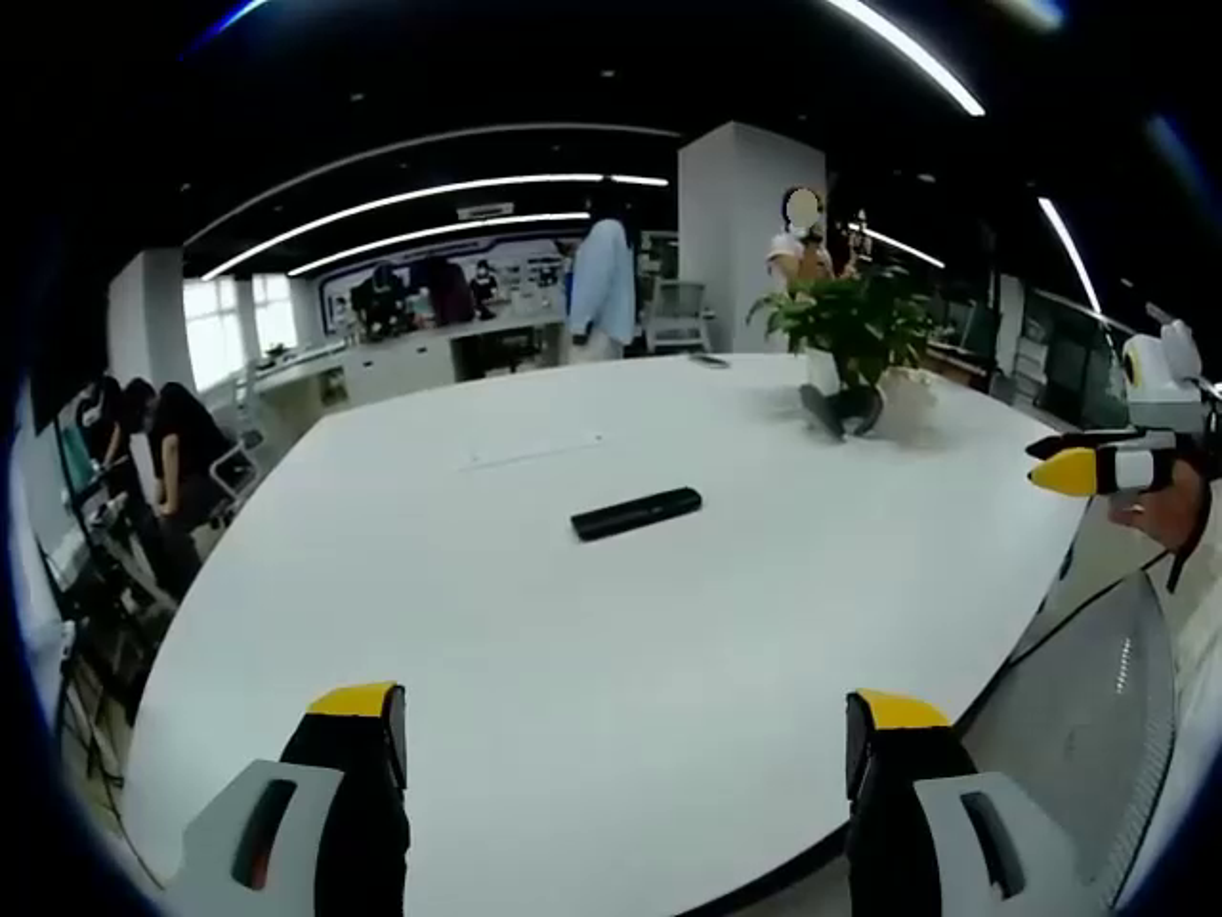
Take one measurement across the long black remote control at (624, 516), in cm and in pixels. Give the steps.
Physical size ≈ 14.9 cm
Edges: (575, 530), (701, 496)
Size in pixels = √((701 - 575)² + (530 - 496)²) = 131 px
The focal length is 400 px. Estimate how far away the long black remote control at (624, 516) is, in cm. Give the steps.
Depth = focal length · physical size / size in pixels = 400 · 14.9 / 131 = 45.5 cm
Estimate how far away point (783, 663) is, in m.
0.269
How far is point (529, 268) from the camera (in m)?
3.676
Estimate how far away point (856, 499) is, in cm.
46.5
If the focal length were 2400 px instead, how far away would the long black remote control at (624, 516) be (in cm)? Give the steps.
Depth = focal length · physical size / size in pixels = 2400 · 14.9 / 131 = 273.0 cm
